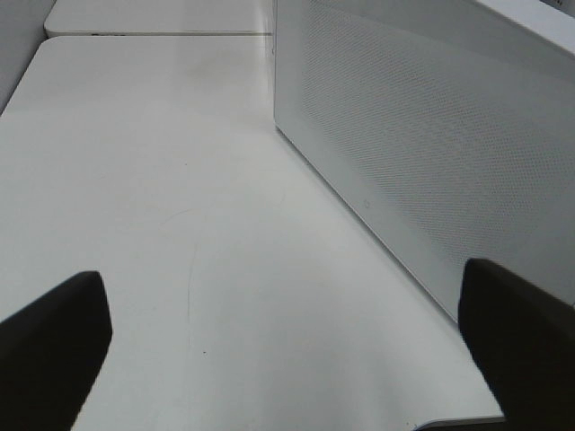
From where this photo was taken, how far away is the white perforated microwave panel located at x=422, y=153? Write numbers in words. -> thirty-five centimetres
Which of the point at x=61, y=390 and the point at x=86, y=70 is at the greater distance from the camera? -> the point at x=86, y=70
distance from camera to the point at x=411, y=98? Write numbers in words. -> thirty-three centimetres
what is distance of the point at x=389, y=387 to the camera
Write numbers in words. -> thirty-five centimetres
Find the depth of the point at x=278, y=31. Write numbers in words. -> forty-seven centimetres
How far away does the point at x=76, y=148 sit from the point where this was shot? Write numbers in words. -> fifty-three centimetres
